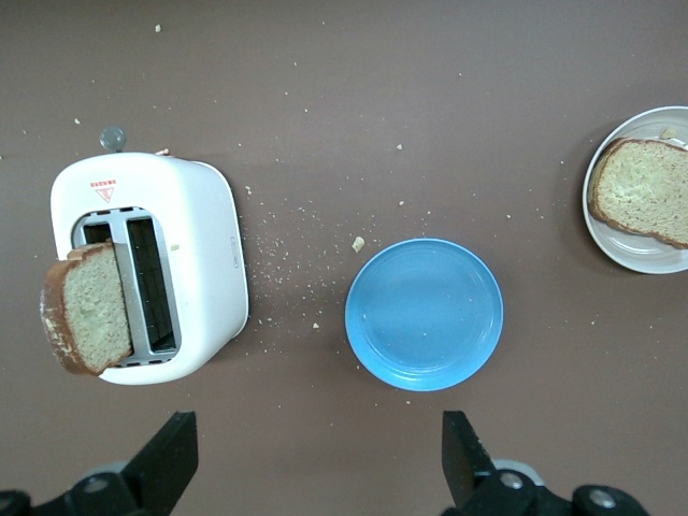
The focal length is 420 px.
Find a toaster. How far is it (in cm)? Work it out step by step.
Pixel: (166, 210)
Edges: (133, 153), (171, 380)
Size in the image = √((171 - 133)² + (380 - 153)²) = 230 px
Physical size ≈ 21.5 cm
Distance from the camera = focal length · physical size / size in the image = 420 · 21.5 / 230 = 39.3 cm
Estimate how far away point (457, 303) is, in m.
0.54
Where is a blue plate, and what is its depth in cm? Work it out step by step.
Pixel: (424, 316)
Edges: (345, 314), (502, 314)
Size in the image = 502 - 345 = 157 px
Physical size ≈ 19.8 cm
Distance from the camera = focal length · physical size / size in the image = 420 · 19.8 / 157 = 53.0 cm
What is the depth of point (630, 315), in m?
0.54
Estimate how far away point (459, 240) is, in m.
0.53
